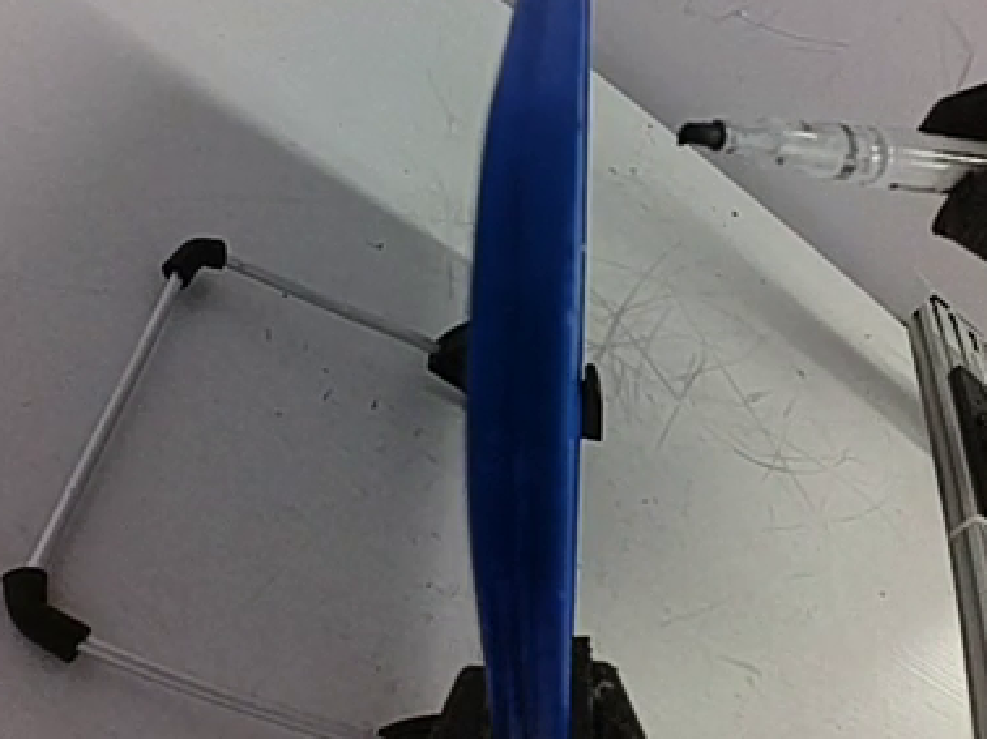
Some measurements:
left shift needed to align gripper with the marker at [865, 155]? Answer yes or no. No
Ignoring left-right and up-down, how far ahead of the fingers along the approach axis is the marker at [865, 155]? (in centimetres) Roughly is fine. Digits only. 6
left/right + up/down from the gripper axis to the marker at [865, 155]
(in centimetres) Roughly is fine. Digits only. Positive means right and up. [5, 4]
